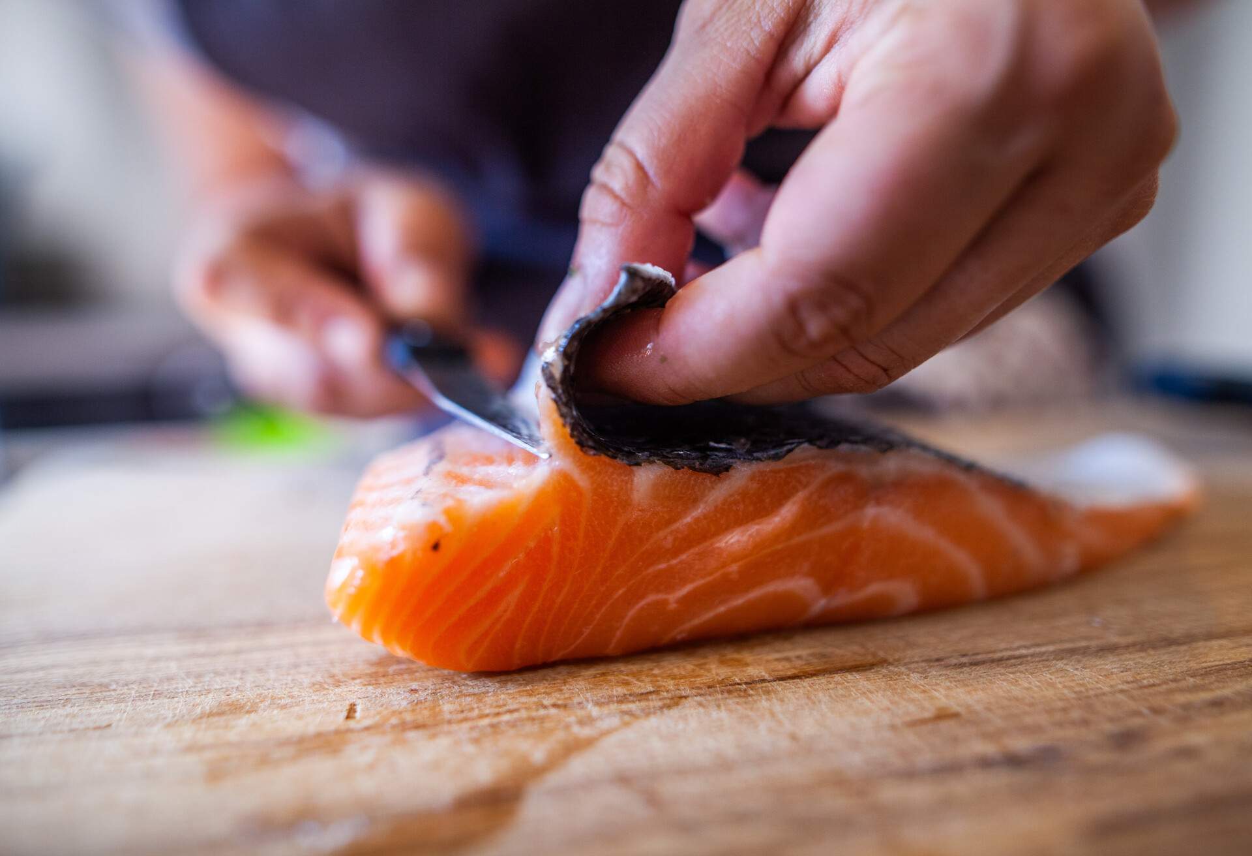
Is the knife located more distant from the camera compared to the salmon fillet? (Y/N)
Y.
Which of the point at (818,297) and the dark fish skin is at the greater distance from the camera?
dark fish skin
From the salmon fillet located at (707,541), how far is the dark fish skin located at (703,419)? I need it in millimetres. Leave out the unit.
30
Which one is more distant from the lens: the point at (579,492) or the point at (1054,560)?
point at (1054,560)
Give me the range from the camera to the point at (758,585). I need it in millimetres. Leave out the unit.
175
